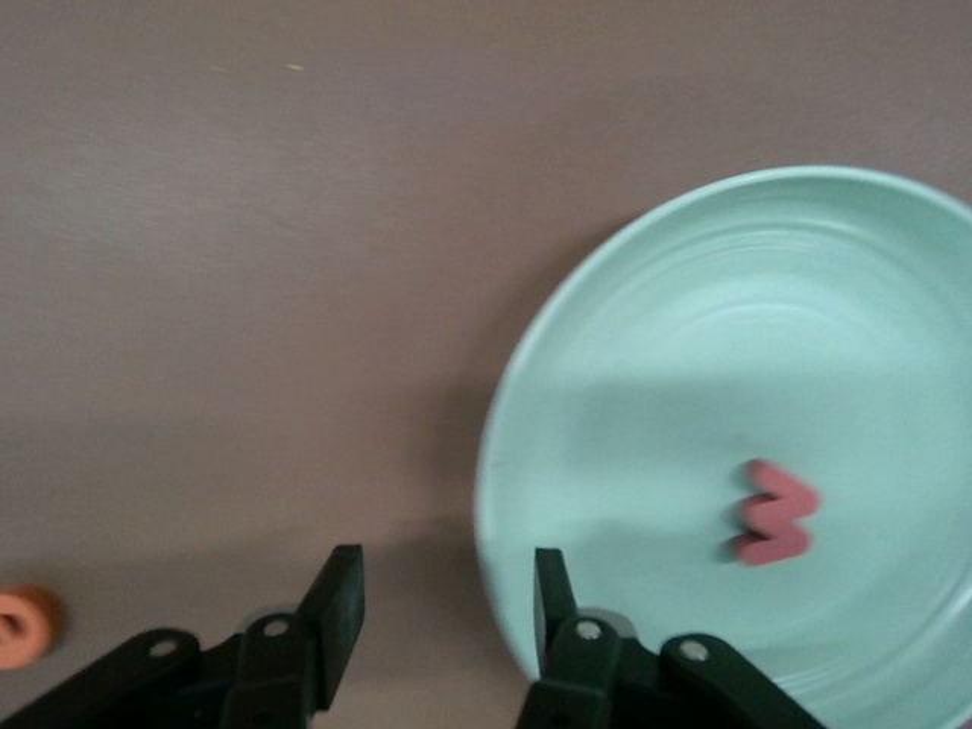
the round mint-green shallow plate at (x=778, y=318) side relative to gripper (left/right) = right
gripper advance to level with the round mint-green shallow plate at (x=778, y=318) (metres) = 0.041
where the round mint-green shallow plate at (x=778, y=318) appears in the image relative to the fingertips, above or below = above
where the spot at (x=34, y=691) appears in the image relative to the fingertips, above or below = below
